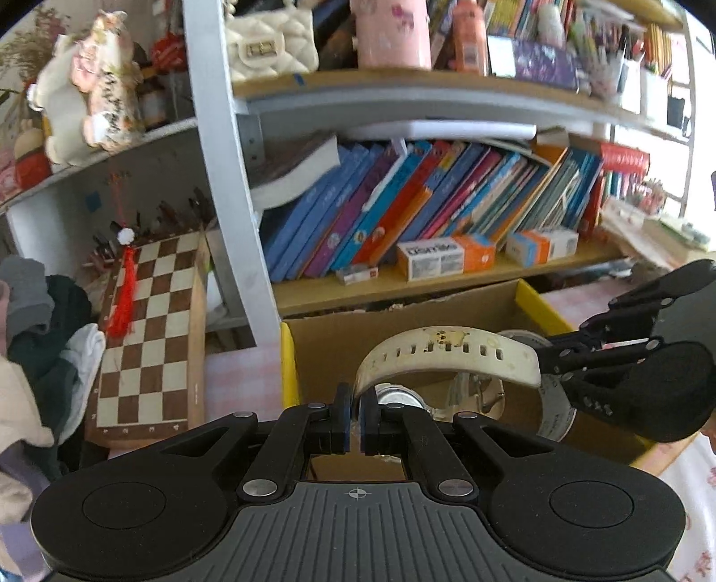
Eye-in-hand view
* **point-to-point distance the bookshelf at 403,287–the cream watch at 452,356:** 35.1 cm
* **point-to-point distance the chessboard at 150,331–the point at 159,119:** 27.7 cm
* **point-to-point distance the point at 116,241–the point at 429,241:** 56.2 cm
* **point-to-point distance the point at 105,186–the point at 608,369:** 80.8 cm
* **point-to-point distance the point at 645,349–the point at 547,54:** 45.8 cm
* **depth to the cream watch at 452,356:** 11.4 cm
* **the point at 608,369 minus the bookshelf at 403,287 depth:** -34.0 cm
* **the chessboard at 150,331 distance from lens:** 32.3 cm
